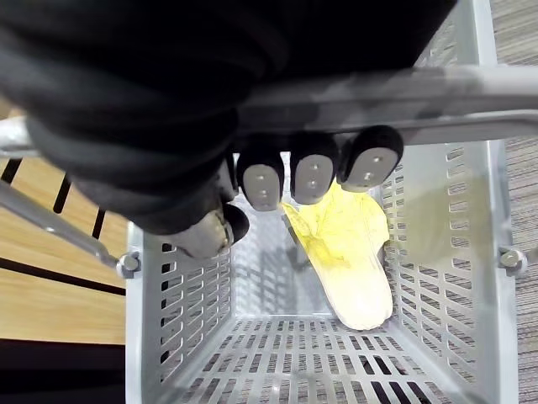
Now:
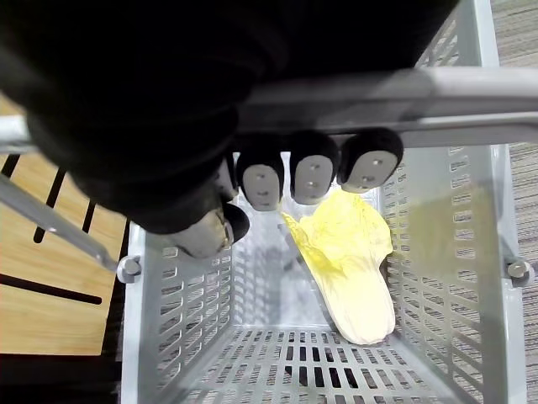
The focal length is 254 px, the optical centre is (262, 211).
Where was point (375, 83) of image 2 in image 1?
on the gripper
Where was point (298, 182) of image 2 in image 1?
on the gripper
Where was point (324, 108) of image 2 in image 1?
on the gripper
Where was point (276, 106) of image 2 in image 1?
on the gripper
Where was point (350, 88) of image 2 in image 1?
on the gripper
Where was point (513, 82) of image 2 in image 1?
on the gripper
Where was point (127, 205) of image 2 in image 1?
on the gripper
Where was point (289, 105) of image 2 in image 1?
on the gripper
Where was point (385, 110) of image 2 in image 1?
on the gripper
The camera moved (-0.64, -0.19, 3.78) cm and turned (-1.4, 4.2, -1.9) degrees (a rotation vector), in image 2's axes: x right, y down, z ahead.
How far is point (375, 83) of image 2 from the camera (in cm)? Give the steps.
In image 1: it moves with the camera, so can't triangulate
Depth ≈ 6.7 cm
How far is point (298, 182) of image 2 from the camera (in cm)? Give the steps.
In image 1: it moves with the camera, so can't triangulate
Depth ≈ 8.8 cm
